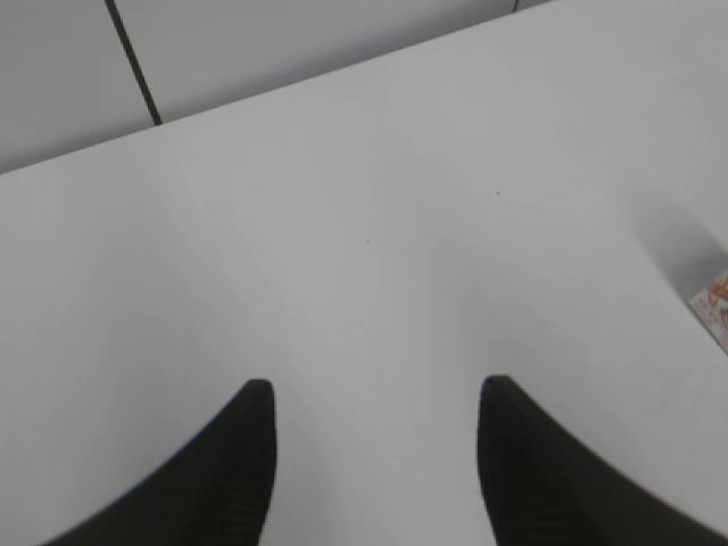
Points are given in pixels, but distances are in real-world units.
(1) What's the as-the-crow-flies distance from the spot at pixel <137, 108> to the spot at pixel <246, 147>?
Solution: 8.8cm
(2) The spot at pixel <246, 147> and the spot at pixel <704, 31>: which one is nearer to the camera?
Solution: The spot at pixel <246, 147>
(3) What's the distance from my viewpoint to the spot at pixel <465, 63>?
Solution: 47.9cm
(4) At what distance from the camera does the spot at pixel <456, 348> appear?
Solution: 35.4cm
(5) Camera-to-spot at pixel <112, 183> range?
Solution: 40.9cm
(6) Could you estimate how far the spot at pixel <680, 522> is from the camera?
Solution: 6.9cm
(7) From the camera, how far is the spot at pixel <137, 108>?
Solution: 42.7cm
